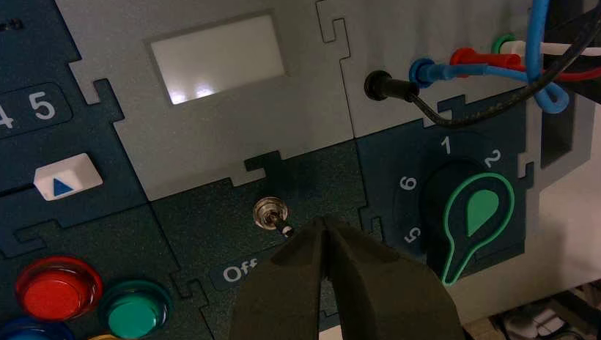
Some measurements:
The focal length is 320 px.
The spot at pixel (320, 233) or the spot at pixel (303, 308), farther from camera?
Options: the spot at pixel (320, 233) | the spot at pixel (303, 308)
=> the spot at pixel (320, 233)
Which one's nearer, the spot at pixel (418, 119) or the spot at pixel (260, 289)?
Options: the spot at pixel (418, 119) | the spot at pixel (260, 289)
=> the spot at pixel (260, 289)
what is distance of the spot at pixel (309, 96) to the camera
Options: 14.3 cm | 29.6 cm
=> 14.3 cm
